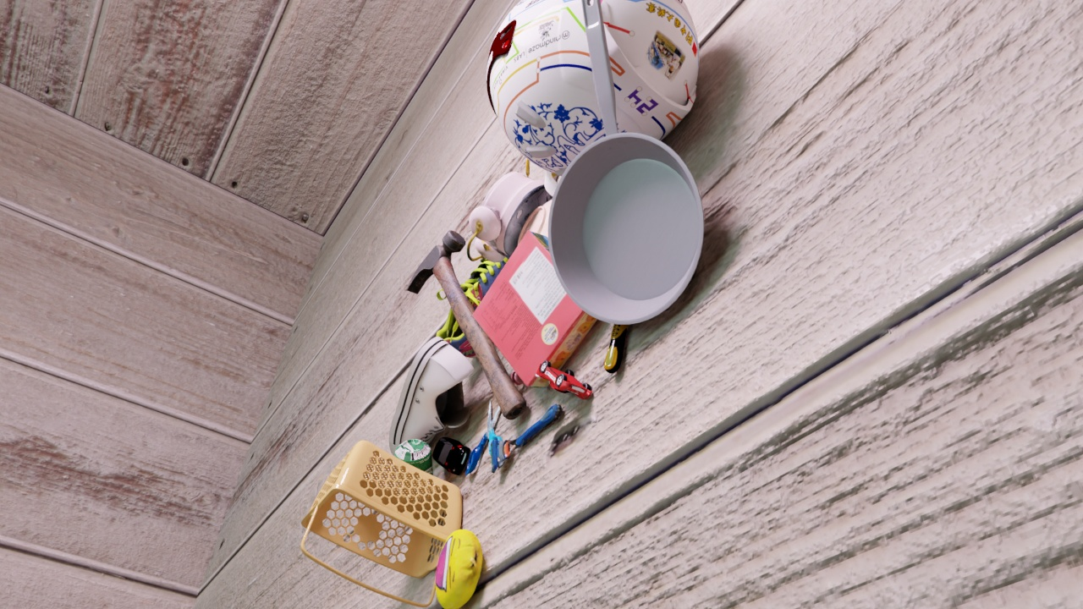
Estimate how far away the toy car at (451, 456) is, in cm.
111.2
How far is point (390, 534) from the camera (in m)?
0.941
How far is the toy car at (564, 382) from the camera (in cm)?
90.2
